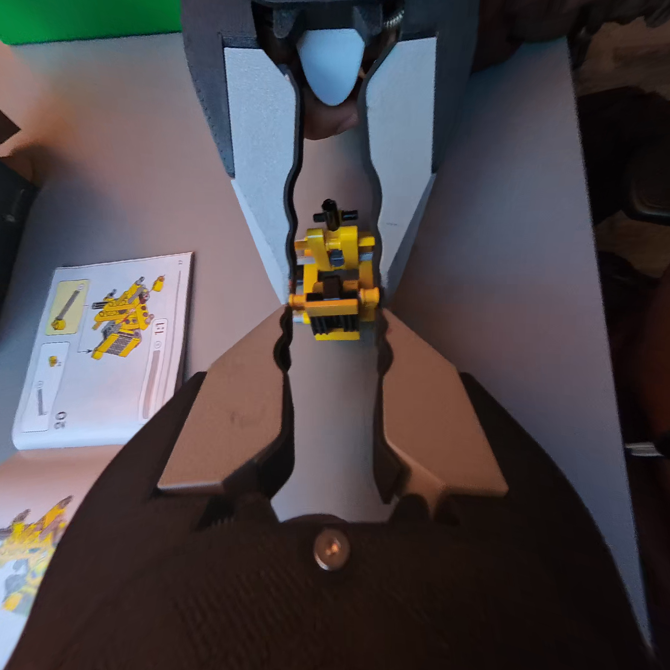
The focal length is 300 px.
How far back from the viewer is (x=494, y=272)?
0.17 metres

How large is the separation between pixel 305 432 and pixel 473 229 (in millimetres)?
154

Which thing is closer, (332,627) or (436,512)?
(332,627)

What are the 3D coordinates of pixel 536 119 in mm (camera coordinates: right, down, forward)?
(129, -139, 196)

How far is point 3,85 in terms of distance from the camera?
0.28 m

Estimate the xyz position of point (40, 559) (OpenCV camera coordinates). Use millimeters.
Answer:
(-137, 105, 140)

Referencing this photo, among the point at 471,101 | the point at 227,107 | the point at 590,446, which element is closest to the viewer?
the point at 227,107

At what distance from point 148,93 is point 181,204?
11.7 centimetres

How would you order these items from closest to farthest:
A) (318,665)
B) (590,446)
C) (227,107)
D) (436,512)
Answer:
(318,665)
(436,512)
(227,107)
(590,446)

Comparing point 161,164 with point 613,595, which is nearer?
point 613,595

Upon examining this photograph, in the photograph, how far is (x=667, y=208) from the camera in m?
0.23

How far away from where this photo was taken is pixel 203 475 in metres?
0.06

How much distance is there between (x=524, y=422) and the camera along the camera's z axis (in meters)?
0.15

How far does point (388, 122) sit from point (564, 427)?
16.0cm

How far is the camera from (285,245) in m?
0.13

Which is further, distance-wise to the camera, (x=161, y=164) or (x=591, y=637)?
(x=161, y=164)

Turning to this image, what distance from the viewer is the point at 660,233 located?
0.87 meters

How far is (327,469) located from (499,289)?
0.14 metres

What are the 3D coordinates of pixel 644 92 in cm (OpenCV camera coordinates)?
(53.0, -41.6, 52.3)

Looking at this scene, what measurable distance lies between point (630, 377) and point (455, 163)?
0.18 m

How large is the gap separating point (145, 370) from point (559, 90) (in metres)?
0.32

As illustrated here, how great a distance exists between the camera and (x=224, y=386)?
0.286ft

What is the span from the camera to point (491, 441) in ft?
0.24
